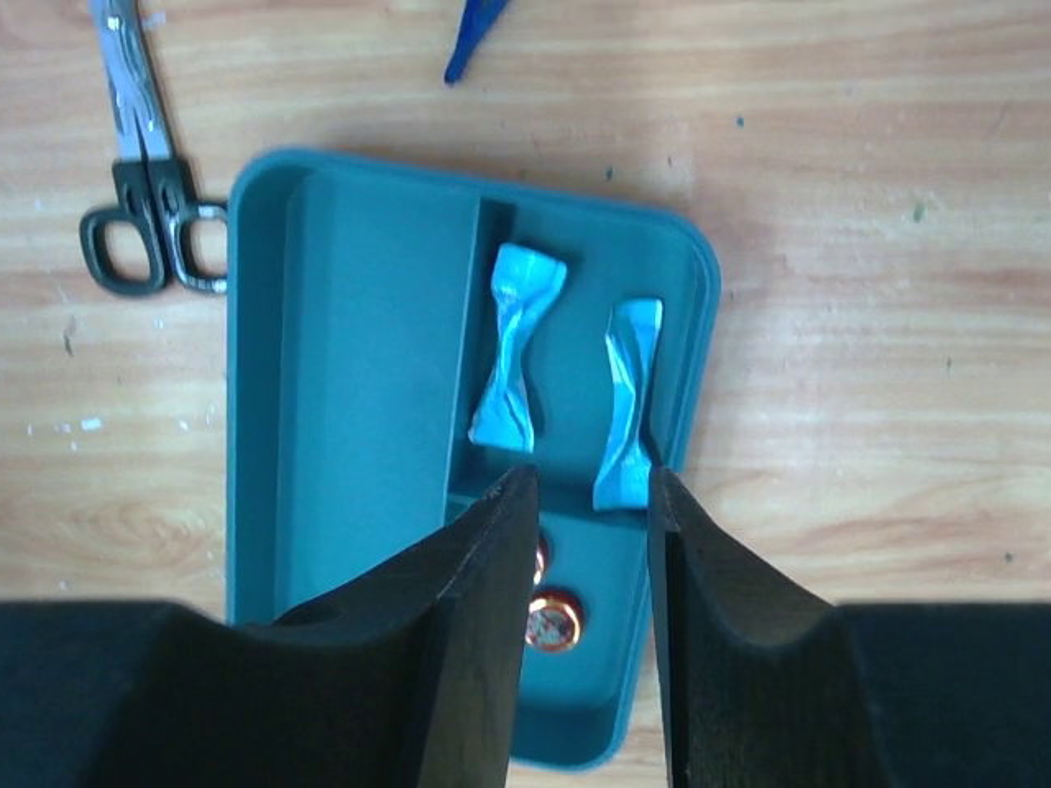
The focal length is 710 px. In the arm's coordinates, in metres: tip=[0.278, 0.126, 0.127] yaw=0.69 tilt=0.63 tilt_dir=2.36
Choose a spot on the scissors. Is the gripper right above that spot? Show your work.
Scissors: at (158, 206)
Where the gripper would land: (623, 380)
Gap right in the picture ≈ -0.163 m
Gap up in the picture ≈ 0.059 m
Picture right, in the arm's axes = (cos(yaw), sin(yaw)) = (cos(0.69), sin(0.69)) = (0.771, 0.637)
Picture up, in the arm's axes = (-sin(yaw), cos(yaw)) = (-0.637, 0.771)
Move = gap right × picture right + gap up × picture up = -0.163 × (0.771, 0.637) + 0.059 × (-0.637, 0.771) = (-0.163, -0.058) m
Target = tip + move = (0.278, 0.126) + (-0.163, -0.058) = (0.115, 0.068) m
Distance to move = √((-0.163)² + (-0.058)²) = 0.173 m
Lined up (within 0.02 m)? 0.173 ≥ 0.02, so no
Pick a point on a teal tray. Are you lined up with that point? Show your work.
Teal tray: at (367, 238)
Where the gripper would land: (623, 380)
Gap right in the picture ≈ -0.090 m
Gap up in the picture ≈ 0.047 m
Picture right, in the arm's axes = (cos(yaw), sin(yaw)) = (cos(0.69), sin(0.69)) = (0.771, 0.637)
Picture up, in the arm's axes = (-sin(yaw), cos(yaw)) = (-0.637, 0.771)
Move = gap right × picture right + gap up × picture up = -0.090 × (0.771, 0.637) + 0.047 × (-0.637, 0.771) = (-0.099, -0.021) m
Target = tip + move = (0.278, 0.126) + (-0.099, -0.021) = (0.179, 0.105) m
Distance to move = √((-0.099)² + (-0.021)²) = 0.101 m
Lined up (within 0.02 m)? 0.101 ≥ 0.02, so no
